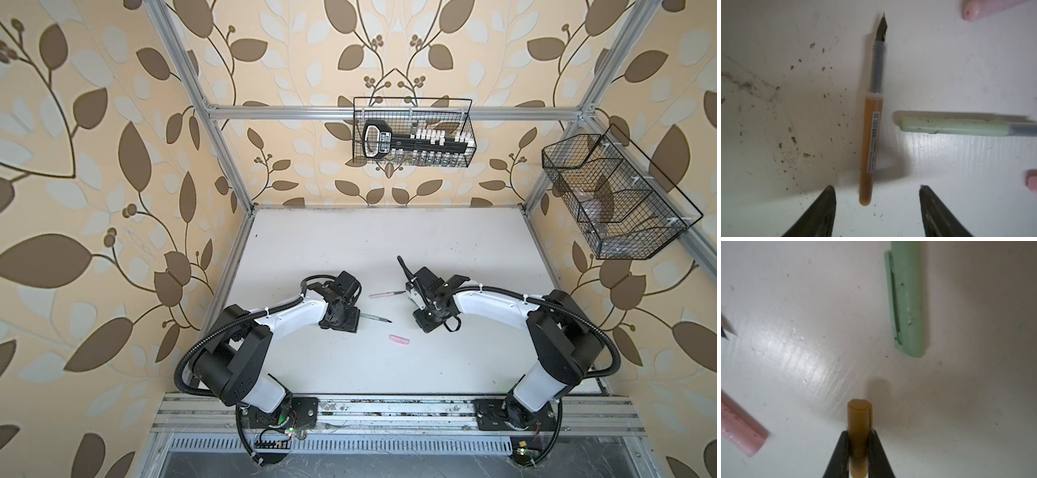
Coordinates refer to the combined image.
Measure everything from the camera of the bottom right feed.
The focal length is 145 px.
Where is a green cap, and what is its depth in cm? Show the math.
Pixel: (907, 297)
Edge pixels: (888, 295), (922, 293)
Span in the image = sqrt((922 - 888)**2 + (295 - 293)**2) = 34 px
Actual span ~ 1.7 cm
Depth = focal length * actual span / span in the image = 145 * 1.7 / 34 = 7.2 cm
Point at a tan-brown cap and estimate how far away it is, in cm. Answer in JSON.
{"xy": [859, 418], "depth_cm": 7.8}
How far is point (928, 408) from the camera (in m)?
0.102
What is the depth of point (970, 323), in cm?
8.6
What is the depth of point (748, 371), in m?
0.096
